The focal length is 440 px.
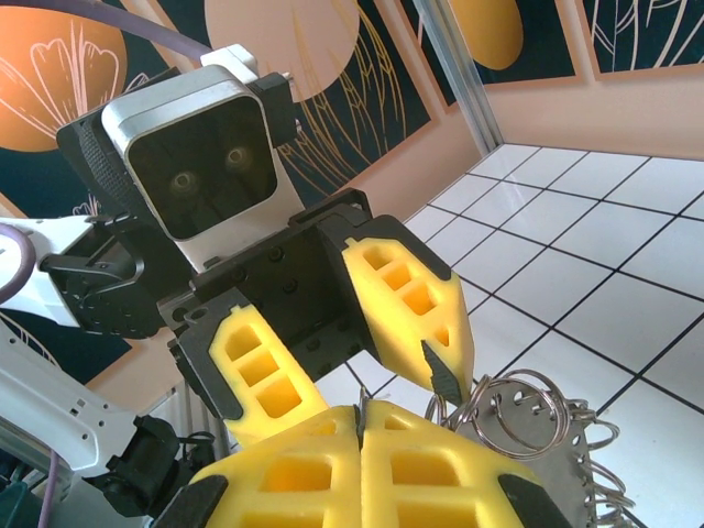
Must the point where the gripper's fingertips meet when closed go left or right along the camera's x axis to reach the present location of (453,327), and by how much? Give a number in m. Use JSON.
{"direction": "right", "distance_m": 0.028}

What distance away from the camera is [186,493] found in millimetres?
59

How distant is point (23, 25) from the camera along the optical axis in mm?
581

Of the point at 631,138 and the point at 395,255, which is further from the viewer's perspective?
the point at 631,138

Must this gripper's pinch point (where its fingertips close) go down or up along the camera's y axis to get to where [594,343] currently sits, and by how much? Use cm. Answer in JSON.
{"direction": "down", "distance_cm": 4.0}

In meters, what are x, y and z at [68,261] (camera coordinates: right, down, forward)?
(-0.176, -0.005, 0.268)

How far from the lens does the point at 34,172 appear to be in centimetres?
63.7

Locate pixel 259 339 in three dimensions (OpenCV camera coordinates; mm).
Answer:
(-29, 22, 135)

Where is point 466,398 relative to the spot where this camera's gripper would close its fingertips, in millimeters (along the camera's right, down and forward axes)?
(32, 4, 34)

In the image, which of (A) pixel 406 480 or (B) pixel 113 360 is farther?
(B) pixel 113 360

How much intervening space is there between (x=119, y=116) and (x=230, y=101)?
0.030 meters

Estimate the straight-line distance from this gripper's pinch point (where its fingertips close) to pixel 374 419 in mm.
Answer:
14

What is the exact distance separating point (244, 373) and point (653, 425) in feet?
1.190

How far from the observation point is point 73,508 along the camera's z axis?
66.2 cm

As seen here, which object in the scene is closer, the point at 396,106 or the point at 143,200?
the point at 143,200

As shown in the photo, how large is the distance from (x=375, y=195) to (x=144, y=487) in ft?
1.980

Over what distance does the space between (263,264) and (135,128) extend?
0.217 feet

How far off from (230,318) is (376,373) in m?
0.440

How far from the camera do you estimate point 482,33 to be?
0.740 metres

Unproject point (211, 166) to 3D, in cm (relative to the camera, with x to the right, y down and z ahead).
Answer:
(-4.3, -3.1, 13.2)

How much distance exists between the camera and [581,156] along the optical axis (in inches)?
26.69

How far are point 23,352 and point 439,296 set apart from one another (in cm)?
43.4

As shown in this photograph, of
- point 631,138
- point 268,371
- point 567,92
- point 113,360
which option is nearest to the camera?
point 268,371

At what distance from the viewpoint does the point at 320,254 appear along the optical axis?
0.175 metres

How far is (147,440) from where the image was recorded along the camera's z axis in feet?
1.582

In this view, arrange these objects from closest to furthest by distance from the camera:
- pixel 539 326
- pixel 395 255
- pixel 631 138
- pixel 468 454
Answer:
1. pixel 468 454
2. pixel 395 255
3. pixel 539 326
4. pixel 631 138

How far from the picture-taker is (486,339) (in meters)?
0.505
